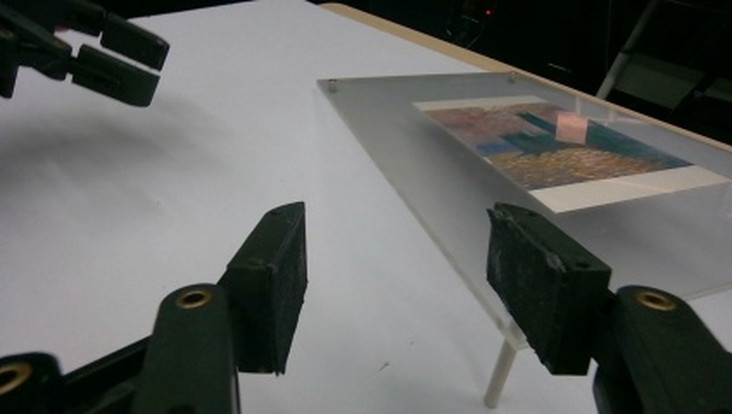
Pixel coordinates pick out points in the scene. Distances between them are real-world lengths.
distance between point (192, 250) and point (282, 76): 24.9 centimeters
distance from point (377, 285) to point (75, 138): 26.3 centimeters
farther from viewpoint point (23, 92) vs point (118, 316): Point (23, 92)
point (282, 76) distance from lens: 40.4 centimeters
